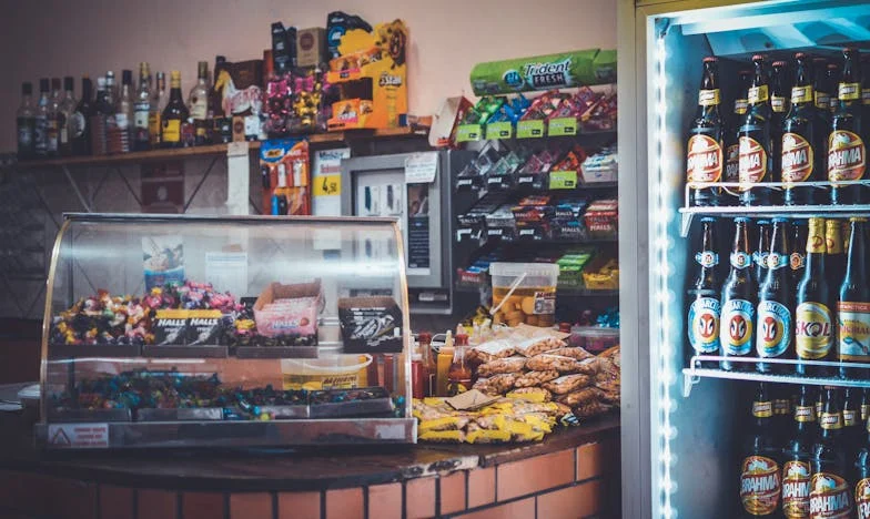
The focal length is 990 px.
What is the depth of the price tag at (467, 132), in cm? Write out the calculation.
Edges: (455, 133), (483, 132)
Real size ~ 13.3 cm
Size in pixels = sqrt((483 - 455)**2 + (133 - 132)**2) = 28 px
Distance = focal length * real size / size in pixels = 990 * 13.3 / 28 = 470.2 cm
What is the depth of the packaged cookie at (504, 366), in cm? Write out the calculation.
Edges: (476, 370), (525, 363)
Real size ~ 15.2 cm
Size in pixels = sqrt((525 - 476)**2 + (370 - 363)**2) = 49 px
Distance = focal length * real size / size in pixels = 990 * 15.2 / 49 = 307.1 cm
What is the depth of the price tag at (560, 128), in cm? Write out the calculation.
Edges: (547, 127), (578, 126)
Real size ~ 13.7 cm
Size in pixels = sqrt((578 - 547)**2 + (127 - 126)**2) = 31 px
Distance = focal length * real size / size in pixels = 990 * 13.7 / 31 = 437.5 cm
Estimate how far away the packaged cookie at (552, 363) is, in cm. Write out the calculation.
Edges: (526, 361), (578, 364)
Real size ~ 15.9 cm
Size in pixels = sqrt((578 - 526)**2 + (364 - 361)**2) = 52 px
Distance = focal length * real size / size in pixels = 990 * 15.9 / 52 = 302.7 cm
